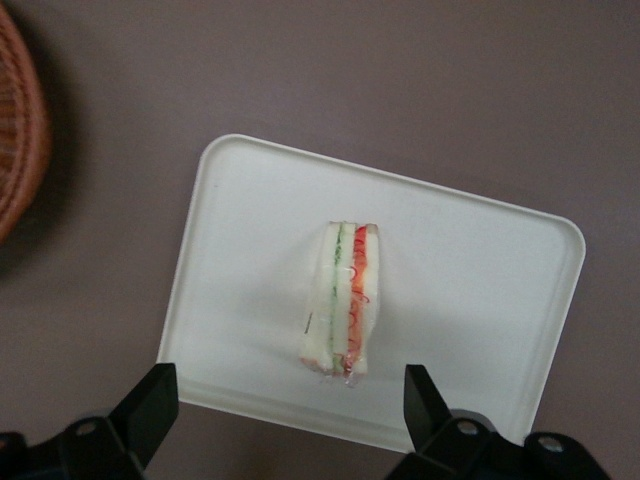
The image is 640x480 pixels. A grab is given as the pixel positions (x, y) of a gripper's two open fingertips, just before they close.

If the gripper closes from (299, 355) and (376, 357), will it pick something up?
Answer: Yes

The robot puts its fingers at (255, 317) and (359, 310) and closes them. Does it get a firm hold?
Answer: No

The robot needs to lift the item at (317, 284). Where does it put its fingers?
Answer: [[286, 336], [392, 351]]

